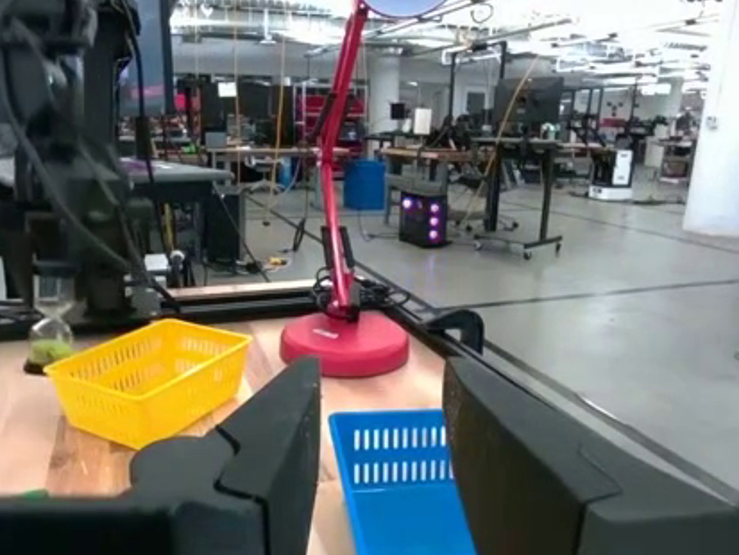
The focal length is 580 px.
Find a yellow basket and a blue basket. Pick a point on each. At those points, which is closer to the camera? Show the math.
Yellow basket: pixel (151, 367), depth ≈ 57.6 cm
Blue basket: pixel (392, 457), depth ≈ 41.9 cm
Comparison: 41.9 < 57.6
Closer to the camera: blue basket
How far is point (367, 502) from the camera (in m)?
0.406
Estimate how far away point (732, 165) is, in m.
4.867
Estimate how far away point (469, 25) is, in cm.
518.7
